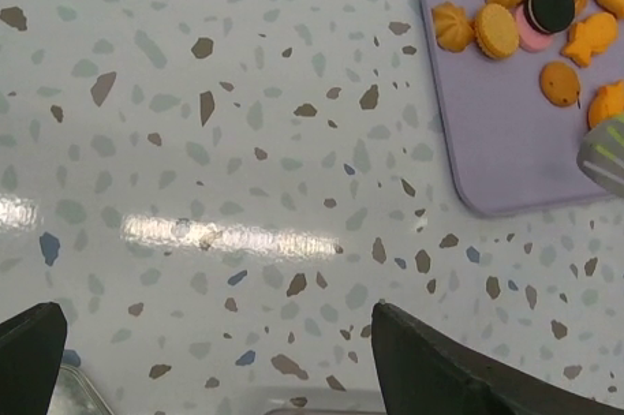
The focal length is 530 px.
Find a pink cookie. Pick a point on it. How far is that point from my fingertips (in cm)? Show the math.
Where the fingertips would meet: at (215, 313), depth ≈ 14.8 cm
Pink cookie: at (534, 43), depth ≈ 47.4 cm
Forward = object depth − fingertip depth = 47.4 − 14.8 = 32.6 cm
Right of the fingertips ≈ 26.9 cm
Down from the fingertips ≈ -18.9 cm
Distance = √(forward² + right² + down²) = √(32.6² + 26.9² + (-18.9)²) = 46.3 cm
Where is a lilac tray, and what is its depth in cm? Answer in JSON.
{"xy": [514, 142], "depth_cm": 46.5}
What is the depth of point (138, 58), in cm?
38.0
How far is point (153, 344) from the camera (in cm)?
36.2
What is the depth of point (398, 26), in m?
0.446
